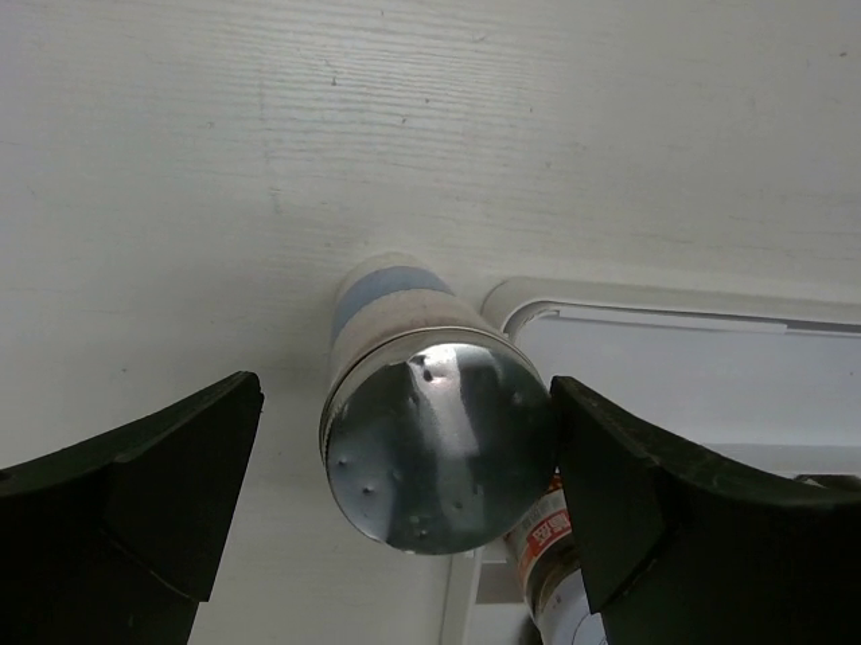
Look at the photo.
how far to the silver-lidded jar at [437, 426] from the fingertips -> ~3.0cm.
